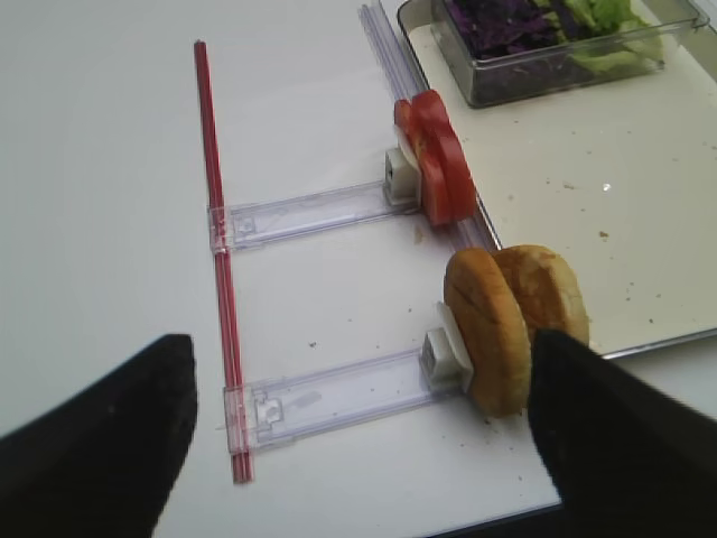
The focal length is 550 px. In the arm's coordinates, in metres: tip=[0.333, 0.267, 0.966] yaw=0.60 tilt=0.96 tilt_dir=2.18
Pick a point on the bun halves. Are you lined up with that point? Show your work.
Bun halves: pixel (511, 325)
Going straight down, the gripper lands at: (363, 511)
Error right in the image ~ 0.068 m
Error up in the image ~ 0.065 m
Image right, in the arm's axes = (cos(yaw), sin(yaw)) = (cos(0.60), sin(0.60)) = (0.825, 0.565)
Image up, in the arm's axes = (-sin(yaw), cos(yaw)) = (-0.565, 0.825)
Move = error right * image right + error up * image up = 0.068 * (0.825, 0.565) + 0.065 * (-0.565, 0.825) = (0.019, 0.092) m
Goal = tip + move = (0.333, 0.267) + (0.019, 0.092) = (0.352, 0.359) m
Distance to move = sqrt(0.019**2 + 0.092**2) = 0.094 m
Lined up (within 0.02 m)? 0.094 >= 0.02, so no
